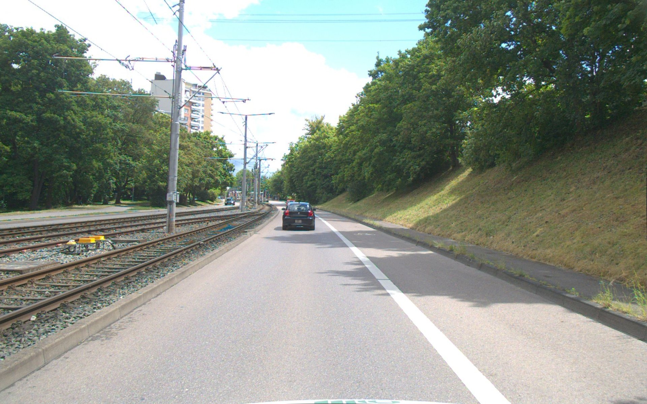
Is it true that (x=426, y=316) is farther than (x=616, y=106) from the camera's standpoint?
No

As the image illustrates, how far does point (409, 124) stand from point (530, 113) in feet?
55.9

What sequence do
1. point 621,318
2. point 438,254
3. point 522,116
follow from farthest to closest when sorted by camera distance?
point 522,116 > point 438,254 > point 621,318

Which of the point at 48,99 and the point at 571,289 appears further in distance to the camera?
the point at 48,99

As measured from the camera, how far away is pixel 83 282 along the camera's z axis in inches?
412

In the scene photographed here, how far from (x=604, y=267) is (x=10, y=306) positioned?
403 inches

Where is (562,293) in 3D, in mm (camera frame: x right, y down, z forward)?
(3637, 1401, 8470)

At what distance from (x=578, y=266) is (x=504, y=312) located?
14.3 feet

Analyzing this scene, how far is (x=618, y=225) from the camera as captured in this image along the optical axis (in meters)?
11.8

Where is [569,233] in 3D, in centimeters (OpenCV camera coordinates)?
(576, 80, 1303)

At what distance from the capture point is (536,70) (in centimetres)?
2261

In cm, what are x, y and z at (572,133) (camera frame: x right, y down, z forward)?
(1175, -299, 2628)

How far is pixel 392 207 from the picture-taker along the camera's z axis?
44782 millimetres

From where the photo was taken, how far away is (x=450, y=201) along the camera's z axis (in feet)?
102

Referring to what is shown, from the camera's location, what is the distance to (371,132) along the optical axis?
5421cm

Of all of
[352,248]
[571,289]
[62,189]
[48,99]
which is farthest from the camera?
[62,189]

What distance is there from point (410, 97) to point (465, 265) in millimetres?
39717

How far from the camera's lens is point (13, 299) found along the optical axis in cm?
849

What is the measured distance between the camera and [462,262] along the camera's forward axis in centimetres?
1371

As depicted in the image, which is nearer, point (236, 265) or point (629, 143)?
point (236, 265)

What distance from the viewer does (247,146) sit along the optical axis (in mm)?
62903

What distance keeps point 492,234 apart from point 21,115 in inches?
1888

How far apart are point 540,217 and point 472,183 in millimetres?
17701
